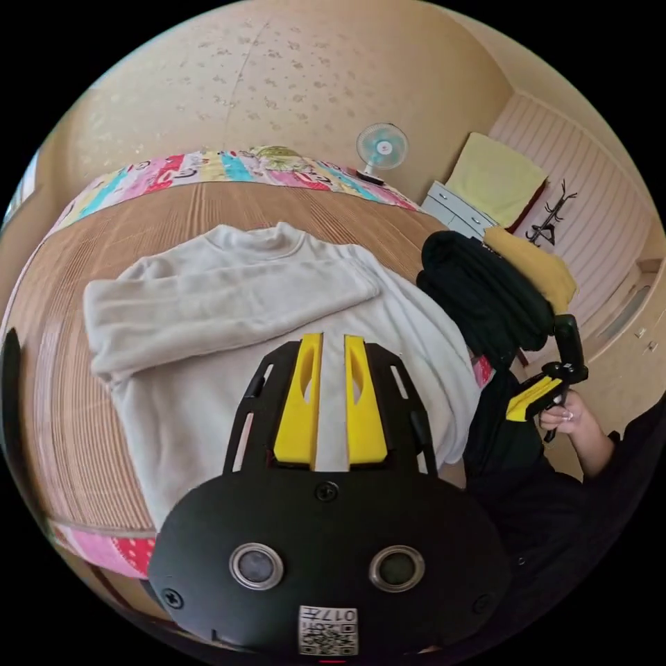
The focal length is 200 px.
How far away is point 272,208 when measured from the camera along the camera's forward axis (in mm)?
648

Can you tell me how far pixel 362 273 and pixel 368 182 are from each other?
179.7cm

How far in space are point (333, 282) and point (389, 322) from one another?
156 mm

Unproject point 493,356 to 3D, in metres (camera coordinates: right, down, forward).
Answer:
(0.507, 0.053, 0.510)

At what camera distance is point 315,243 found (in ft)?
1.737

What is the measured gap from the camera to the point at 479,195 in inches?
78.88

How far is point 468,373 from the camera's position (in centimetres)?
39.2

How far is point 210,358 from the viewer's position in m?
0.265

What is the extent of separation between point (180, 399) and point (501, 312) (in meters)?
0.775

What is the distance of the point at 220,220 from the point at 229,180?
548 millimetres

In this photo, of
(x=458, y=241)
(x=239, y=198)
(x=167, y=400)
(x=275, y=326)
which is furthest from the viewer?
(x=239, y=198)

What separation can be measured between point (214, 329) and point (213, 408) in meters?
0.114

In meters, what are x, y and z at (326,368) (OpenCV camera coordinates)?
(-0.016, 0.047, 0.321)

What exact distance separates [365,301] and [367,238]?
43.6 cm

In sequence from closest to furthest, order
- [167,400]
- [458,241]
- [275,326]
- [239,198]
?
[167,400]
[275,326]
[458,241]
[239,198]

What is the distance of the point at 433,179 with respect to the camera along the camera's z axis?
2304 mm

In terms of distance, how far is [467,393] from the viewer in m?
0.380

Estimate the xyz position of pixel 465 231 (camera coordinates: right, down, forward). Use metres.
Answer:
(1.899, -1.596, 2.253)

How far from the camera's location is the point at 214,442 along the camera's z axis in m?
0.210

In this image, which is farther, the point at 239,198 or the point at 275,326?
the point at 239,198

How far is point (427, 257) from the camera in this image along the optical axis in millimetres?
521

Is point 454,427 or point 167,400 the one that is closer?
point 167,400

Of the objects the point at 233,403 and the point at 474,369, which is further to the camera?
the point at 474,369
